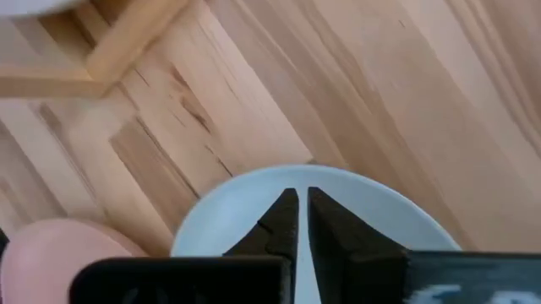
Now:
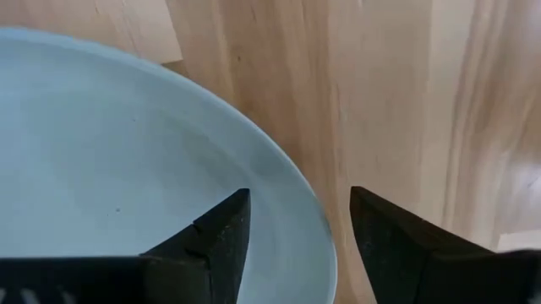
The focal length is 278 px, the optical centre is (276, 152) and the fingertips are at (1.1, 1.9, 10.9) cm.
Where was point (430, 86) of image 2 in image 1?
[476, 107]
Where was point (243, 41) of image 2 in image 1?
[340, 133]
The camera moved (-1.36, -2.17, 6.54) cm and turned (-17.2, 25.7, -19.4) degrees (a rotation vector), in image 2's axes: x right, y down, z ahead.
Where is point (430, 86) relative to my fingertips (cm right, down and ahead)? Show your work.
In image 1: (476, 107)
Lens distortion: small
Without the rotation = (476, 107) rotated by (17.2, -25.7, 19.4) degrees = (348, 76)
Disparity in x = 348 - 430 = -82 px
Pixels from centre = 348 - 276 = 72 px
Depth = (focal length × move right - pixels from centre × move ahead) / disparity = (278 × (-1.36) - 72 × 6.54) / (-82) = (-378.08 - 470.88) / (-82) = -848.96 / (-82) = 10.4 cm
Right of the camera = (x - centre x) × depth / focal length = (430 - 276) × 10.4 / 278 = 5.8 cm
Down from the camera = (y - centre y) × depth / focal length = (86 - 152) × 10.4 / 278 = -2.5 cm
Offset = (right, down, depth) - fingertips = (5.8, -2.5, 10.4) - (1.1, 1.9, 10.9) = (4.7, -4.4, -0.5) cm
Between the fingers? no
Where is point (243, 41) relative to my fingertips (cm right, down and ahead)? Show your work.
In image 1: (340, 133)
Lens distortion: small, but the parallax is too slight for a reliable depth
Depth by eye ≈ 9.5 cm
Right of the camera = (x - centre x) × depth / focal length = (243 - 276) × 9.5 / 278 = -1.1 cm
Down from the camera = (y - centre y) × depth / focal length = (41 - 152) × 9.5 / 278 = -3.8 cm
Offset = (right, down, depth) - fingertips = (-1.1, -3.8, 9.5) - (1.1, 1.9, 10.9) = (-2.2, -5.7, -1.4) cm
Between the fingers? no
